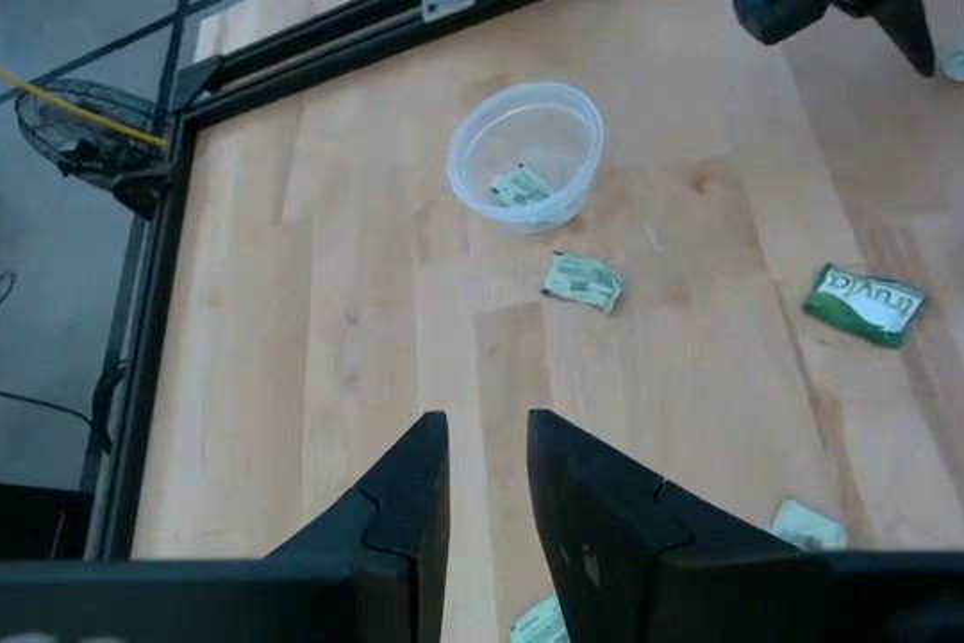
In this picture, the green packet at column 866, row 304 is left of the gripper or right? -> I'm going with right.
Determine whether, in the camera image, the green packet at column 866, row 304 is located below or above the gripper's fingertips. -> The green packet at column 866, row 304 appears above the gripper's fingertips in the camera image.
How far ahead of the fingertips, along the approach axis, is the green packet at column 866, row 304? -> Around 20.4 centimeters to go.
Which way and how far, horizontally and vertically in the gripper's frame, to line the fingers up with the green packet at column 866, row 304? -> You'd move 22.9 centimeters right and 4.0 centimeters down.
